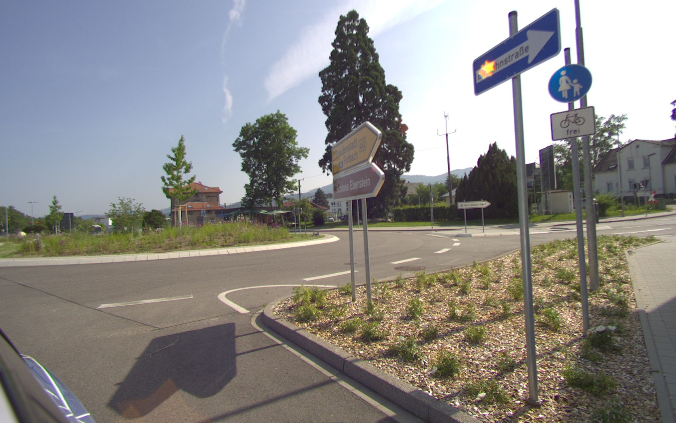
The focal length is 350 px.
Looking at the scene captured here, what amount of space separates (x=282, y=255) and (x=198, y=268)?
3546 millimetres

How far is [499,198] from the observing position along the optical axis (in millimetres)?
34010

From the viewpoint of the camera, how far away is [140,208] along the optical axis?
25228 mm

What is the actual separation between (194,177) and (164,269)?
13810 millimetres

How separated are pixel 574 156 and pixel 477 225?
179 feet

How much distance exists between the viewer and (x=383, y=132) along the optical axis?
411 centimetres

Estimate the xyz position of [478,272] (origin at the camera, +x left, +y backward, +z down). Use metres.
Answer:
(-3.12, -7.52, 1.30)

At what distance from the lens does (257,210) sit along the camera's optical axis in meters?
47.1

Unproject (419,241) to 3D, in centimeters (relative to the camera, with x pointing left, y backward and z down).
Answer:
(-464, -1879, 160)

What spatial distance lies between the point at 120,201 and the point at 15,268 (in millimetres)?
13825

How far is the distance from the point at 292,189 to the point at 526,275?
46.4 meters

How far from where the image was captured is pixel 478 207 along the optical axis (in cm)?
2169

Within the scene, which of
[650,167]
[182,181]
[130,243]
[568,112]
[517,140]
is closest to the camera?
[517,140]

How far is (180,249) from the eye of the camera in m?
15.7

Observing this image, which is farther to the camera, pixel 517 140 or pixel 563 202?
pixel 563 202

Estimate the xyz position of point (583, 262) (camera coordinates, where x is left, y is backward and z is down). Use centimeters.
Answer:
(-651, -910, 131)

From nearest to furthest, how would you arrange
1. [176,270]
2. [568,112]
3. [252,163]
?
[568,112] < [176,270] < [252,163]

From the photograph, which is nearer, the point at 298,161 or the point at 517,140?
the point at 517,140

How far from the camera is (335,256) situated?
1217 cm

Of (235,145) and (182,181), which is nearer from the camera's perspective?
(182,181)

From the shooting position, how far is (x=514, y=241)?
54.2 ft

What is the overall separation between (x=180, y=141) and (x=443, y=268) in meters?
19.0

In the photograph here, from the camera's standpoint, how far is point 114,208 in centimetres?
2401
